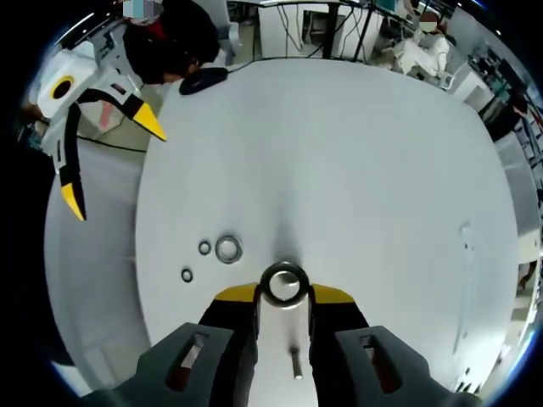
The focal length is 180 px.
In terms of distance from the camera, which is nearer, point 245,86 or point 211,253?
point 211,253

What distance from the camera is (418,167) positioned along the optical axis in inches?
9.23

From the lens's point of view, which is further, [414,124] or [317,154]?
[414,124]

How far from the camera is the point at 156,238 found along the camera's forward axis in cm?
21.5

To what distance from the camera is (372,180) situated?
0.229m

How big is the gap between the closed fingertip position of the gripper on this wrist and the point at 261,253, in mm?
86

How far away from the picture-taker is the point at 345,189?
22.6cm

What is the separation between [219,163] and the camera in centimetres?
24.1

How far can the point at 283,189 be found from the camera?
0.746 feet

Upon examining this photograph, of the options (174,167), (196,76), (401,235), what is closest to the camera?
(401,235)

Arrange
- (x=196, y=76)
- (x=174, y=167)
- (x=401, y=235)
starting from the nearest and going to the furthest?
(x=401, y=235) → (x=174, y=167) → (x=196, y=76)

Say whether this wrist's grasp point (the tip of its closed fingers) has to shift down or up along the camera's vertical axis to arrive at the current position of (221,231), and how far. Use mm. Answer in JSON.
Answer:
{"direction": "up", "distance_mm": 33}

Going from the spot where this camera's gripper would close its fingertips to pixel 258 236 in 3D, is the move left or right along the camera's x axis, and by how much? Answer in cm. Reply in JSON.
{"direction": "left", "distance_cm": 2.7}

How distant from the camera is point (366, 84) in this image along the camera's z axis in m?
0.289

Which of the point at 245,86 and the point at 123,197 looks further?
the point at 245,86

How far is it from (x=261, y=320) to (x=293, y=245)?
10.1 cm

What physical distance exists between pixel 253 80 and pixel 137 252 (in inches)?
14.57

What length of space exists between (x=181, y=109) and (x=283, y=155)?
23.1cm

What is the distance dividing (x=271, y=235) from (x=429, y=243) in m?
0.242

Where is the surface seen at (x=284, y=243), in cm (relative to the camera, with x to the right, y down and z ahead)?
(0.8, 4.3, 21.0)

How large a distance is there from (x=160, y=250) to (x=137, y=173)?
0.492ft

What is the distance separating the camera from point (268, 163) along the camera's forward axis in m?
0.238

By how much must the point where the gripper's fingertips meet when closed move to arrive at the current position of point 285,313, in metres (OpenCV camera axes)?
(0.005, 0.063, 0.062)

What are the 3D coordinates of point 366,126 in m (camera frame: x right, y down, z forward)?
(0.149, -0.135, 0.255)

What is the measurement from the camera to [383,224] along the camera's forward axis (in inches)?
8.35

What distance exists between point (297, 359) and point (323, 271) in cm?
11.5

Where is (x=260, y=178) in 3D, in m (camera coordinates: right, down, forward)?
(-0.022, -0.038, 0.232)
